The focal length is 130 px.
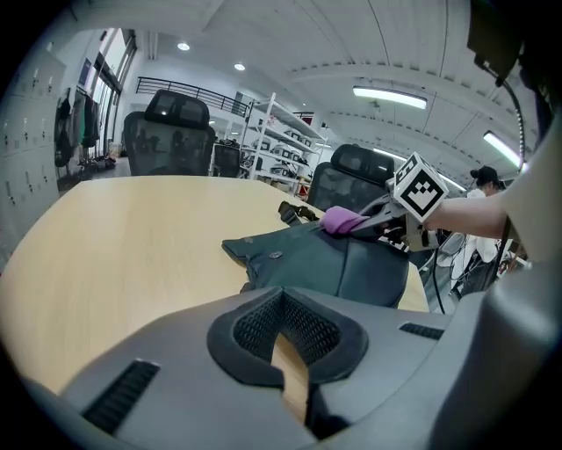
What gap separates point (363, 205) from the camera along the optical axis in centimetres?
63.6

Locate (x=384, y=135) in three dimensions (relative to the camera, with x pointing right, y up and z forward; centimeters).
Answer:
(319.7, 274.4, 307.4)

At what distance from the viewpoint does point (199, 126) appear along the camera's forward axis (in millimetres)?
583

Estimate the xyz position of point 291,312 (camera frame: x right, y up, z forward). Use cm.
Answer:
(0.8, -6.8, 9.0)

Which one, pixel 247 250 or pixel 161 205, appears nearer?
pixel 247 250

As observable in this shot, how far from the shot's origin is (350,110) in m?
2.68

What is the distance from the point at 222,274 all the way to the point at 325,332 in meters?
0.16

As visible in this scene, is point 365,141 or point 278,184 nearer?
point 278,184

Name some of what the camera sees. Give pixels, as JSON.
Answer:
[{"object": "backpack", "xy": [334, 263]}]

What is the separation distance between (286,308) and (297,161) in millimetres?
3285

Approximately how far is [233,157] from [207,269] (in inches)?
99.41

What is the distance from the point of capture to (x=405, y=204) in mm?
151

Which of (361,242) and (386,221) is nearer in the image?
(386,221)

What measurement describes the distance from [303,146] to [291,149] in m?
0.27

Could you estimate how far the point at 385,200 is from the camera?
22.5 centimetres

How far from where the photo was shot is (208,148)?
0.70 m

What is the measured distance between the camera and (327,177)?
74.3 centimetres

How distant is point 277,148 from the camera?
2.55 metres
